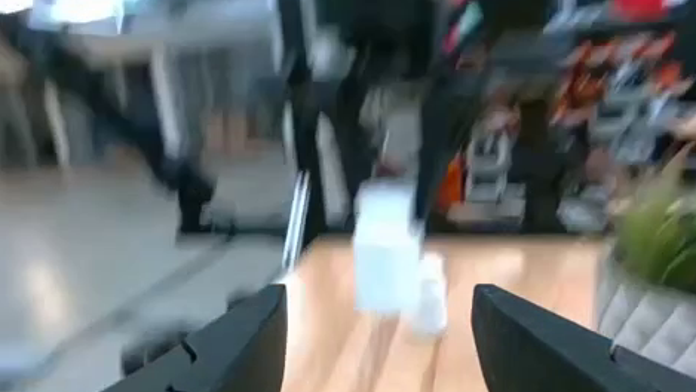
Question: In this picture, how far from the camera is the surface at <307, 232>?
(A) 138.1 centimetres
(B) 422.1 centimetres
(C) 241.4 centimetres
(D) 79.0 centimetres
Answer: D

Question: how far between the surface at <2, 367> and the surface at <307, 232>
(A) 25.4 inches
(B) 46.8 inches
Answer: A

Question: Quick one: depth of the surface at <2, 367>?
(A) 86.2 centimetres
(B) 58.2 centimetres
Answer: A

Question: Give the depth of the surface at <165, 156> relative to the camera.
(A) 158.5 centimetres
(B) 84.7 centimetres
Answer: B

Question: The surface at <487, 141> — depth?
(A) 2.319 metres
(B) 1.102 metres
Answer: A

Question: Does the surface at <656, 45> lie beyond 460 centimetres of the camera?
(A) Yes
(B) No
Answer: B

